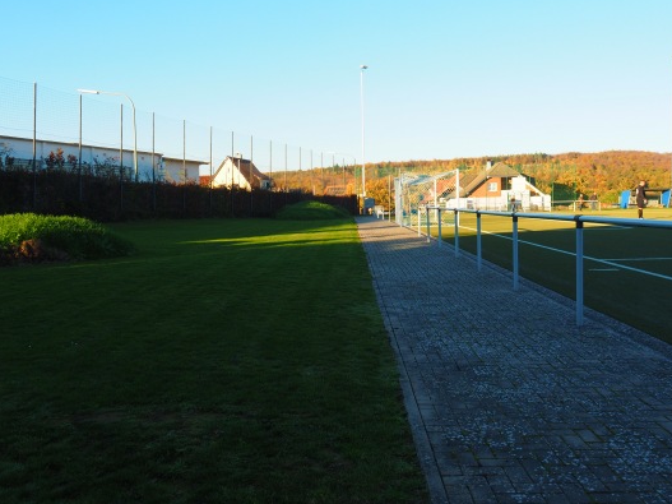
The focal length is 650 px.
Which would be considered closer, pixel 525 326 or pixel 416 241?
pixel 525 326

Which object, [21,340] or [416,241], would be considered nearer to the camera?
[21,340]

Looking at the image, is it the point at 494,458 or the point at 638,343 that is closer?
the point at 494,458

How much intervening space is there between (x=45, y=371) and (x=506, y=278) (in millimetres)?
7224

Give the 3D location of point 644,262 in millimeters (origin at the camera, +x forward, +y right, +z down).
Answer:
(12688, 6042, 198)

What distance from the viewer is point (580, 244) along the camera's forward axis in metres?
6.31

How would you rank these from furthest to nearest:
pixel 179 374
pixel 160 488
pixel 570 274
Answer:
1. pixel 570 274
2. pixel 179 374
3. pixel 160 488

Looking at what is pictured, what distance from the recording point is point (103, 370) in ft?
15.0

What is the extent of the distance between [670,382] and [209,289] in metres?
6.12

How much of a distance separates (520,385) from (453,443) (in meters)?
1.20

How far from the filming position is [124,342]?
5.50 m

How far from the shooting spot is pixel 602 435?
3268 millimetres

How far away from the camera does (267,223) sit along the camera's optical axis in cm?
3316

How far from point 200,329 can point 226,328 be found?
0.78ft

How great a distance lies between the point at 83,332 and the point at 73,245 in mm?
7589

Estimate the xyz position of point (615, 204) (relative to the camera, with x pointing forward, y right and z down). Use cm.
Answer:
(6538, 2823, -478)

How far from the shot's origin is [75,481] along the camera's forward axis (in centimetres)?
274

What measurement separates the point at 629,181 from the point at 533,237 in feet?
221

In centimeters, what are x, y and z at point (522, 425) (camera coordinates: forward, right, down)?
(344, 98, 92)

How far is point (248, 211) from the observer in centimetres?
4044

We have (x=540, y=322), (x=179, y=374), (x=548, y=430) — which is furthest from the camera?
(x=540, y=322)

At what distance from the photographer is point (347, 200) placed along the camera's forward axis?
57.6m

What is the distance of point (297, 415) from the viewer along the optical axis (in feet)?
11.8
